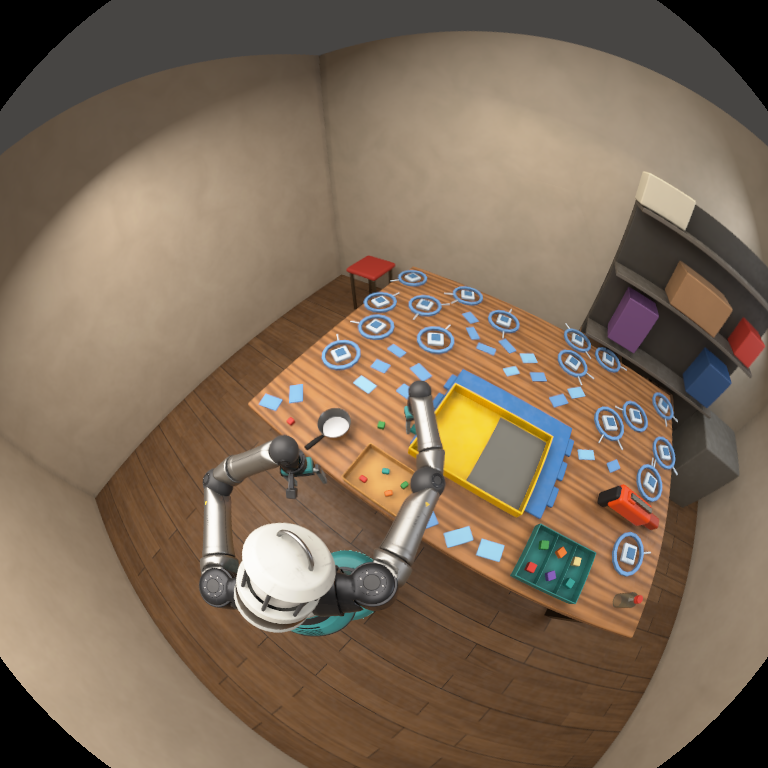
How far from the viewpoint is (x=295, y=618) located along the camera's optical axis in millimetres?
299

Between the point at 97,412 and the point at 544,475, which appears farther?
the point at 97,412

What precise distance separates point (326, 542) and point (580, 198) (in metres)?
2.740

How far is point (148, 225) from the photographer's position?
1.251 metres

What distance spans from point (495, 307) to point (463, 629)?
1984 millimetres

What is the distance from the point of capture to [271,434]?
1.987 metres

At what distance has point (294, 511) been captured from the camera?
1641 millimetres

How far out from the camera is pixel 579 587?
683 mm

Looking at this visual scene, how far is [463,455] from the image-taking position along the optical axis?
106.7 cm

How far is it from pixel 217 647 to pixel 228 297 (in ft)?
8.896

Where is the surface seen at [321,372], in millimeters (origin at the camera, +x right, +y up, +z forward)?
(-307, 56, 1371)

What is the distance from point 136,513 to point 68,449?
2.645 ft

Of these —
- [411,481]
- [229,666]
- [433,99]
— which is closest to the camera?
[411,481]

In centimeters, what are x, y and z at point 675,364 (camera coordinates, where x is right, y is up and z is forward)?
(195.6, 13.1, 118.1)

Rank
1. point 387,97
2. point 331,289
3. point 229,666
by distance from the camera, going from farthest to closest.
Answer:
point 331,289 → point 387,97 → point 229,666

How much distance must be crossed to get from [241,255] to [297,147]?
1.124m

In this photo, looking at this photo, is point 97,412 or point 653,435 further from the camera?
point 97,412

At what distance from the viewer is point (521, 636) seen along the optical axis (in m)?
1.074

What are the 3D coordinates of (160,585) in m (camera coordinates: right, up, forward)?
(-1.590, -1.434, 1.201)

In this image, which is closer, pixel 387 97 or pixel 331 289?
pixel 387 97

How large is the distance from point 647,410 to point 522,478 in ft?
3.420

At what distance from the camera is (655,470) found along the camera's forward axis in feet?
3.022

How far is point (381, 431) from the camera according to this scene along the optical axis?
1169 millimetres
